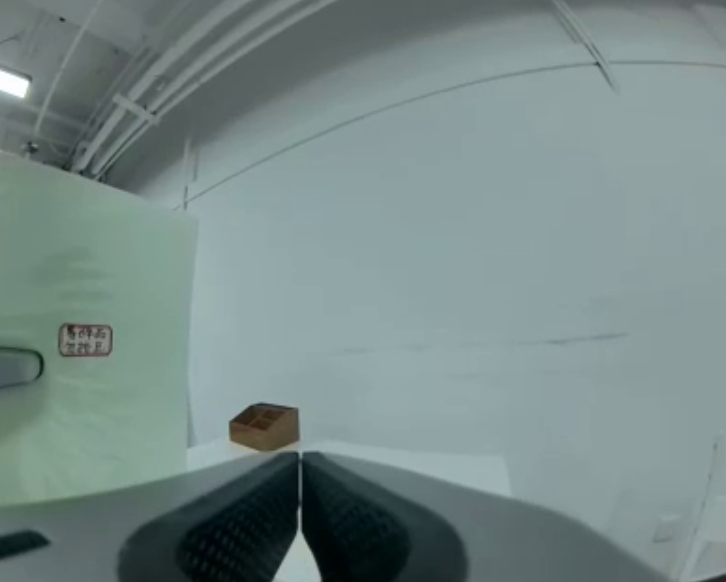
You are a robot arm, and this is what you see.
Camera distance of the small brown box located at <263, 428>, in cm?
85.6 cm
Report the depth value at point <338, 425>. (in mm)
1115 mm
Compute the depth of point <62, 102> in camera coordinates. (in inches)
62.9 in
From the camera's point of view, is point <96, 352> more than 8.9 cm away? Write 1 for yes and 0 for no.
1
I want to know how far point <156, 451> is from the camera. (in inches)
9.4 in
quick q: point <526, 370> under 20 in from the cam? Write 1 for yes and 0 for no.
0
